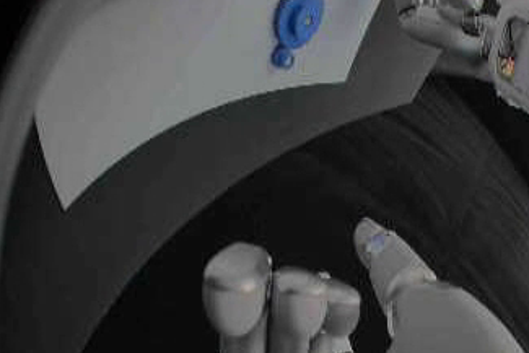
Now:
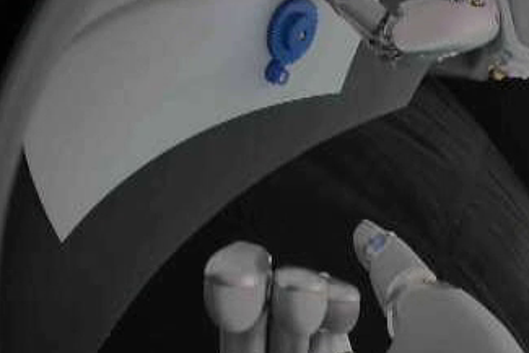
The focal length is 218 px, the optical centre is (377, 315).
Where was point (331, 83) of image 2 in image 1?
[336, 72]
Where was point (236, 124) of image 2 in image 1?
[241, 106]
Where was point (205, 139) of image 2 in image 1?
[210, 119]
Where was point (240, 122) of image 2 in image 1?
[245, 105]
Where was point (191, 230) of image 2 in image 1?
[192, 211]
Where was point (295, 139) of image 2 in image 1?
[299, 126]
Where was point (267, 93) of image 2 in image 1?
[273, 77]
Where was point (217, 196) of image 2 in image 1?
[220, 178]
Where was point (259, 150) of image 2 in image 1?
[263, 135]
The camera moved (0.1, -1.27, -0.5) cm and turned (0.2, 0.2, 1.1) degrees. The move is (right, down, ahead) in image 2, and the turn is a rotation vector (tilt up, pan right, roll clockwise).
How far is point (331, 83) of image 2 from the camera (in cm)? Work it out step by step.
Match in image 1: (336, 72)
Lens distortion: too large to triangulate
Depth ≈ 25.4 cm
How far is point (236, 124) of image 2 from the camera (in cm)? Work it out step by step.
Match in image 1: (241, 106)
Lens distortion: too large to triangulate
Depth ≈ 18.2 cm
